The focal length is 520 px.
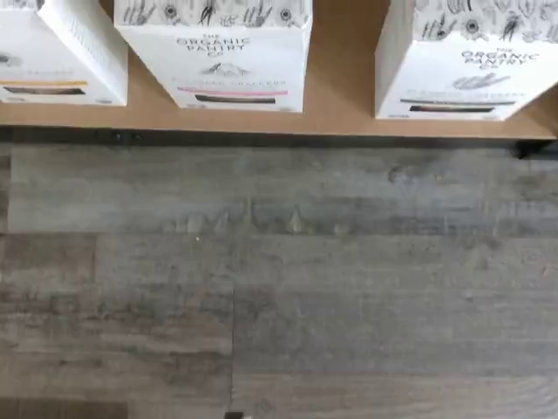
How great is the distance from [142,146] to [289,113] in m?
0.178

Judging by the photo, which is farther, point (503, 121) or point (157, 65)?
point (503, 121)

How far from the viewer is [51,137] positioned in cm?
56.0

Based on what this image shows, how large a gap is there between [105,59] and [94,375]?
31.9 cm

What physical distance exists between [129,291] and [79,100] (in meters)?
0.200

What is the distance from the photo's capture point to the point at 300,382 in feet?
1.792

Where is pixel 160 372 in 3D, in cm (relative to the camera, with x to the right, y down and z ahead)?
(-13.1, 15.9, 55.1)

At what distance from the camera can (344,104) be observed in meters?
0.508

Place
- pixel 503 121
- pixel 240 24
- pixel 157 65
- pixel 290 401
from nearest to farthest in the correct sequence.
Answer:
pixel 240 24
pixel 157 65
pixel 503 121
pixel 290 401

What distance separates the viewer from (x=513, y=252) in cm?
55.9

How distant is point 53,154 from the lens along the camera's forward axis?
1.895ft

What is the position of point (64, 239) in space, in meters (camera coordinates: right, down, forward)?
(-0.239, 0.022, 0.569)

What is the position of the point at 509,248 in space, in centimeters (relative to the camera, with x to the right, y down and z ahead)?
(23.6, 3.1, 55.9)

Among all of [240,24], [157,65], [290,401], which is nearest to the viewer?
[240,24]

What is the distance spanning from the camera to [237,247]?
22.19 inches

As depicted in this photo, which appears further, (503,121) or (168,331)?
(168,331)

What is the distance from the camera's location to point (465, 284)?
0.555 metres

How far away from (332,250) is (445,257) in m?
0.119

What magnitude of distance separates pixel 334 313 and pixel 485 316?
0.157 m

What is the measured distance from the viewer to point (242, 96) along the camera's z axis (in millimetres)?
455

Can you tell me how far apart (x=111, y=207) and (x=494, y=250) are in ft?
1.355

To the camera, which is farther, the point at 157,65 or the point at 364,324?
the point at 364,324

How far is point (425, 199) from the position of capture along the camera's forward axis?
567mm
